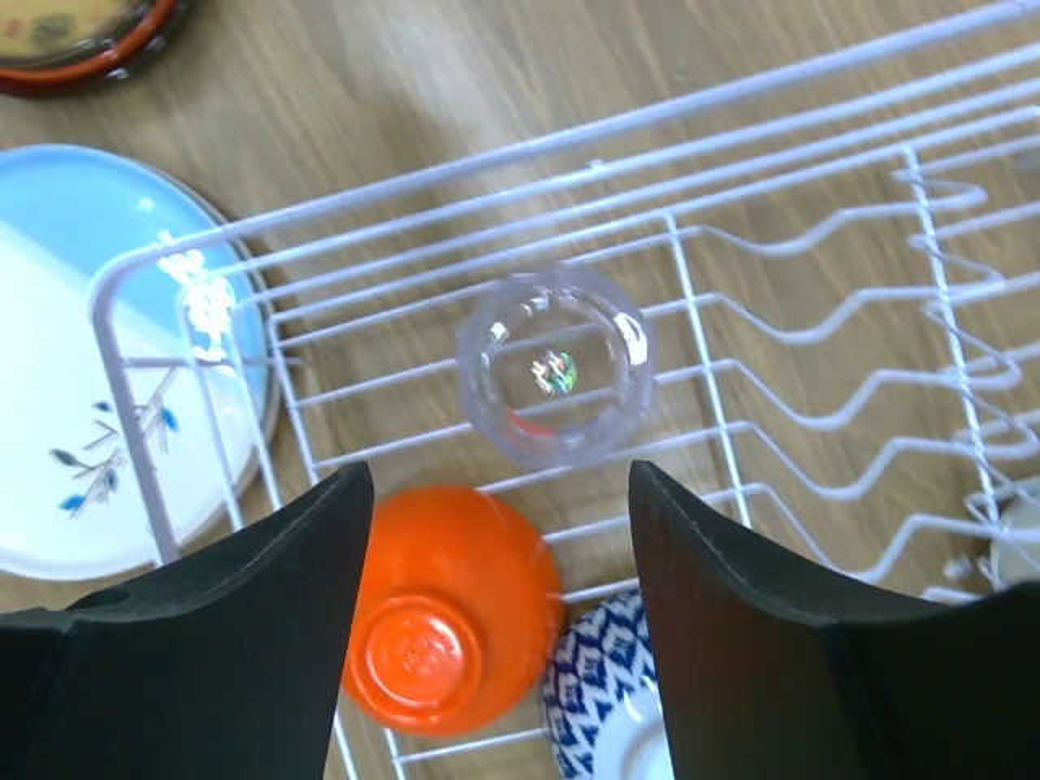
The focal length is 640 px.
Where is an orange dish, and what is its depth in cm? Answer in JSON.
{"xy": [460, 605], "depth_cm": 24.5}
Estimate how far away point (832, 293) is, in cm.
30.8
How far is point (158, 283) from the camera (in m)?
0.31
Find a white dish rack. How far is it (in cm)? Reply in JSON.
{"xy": [927, 145], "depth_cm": 30.3}
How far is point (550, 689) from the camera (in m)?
0.28
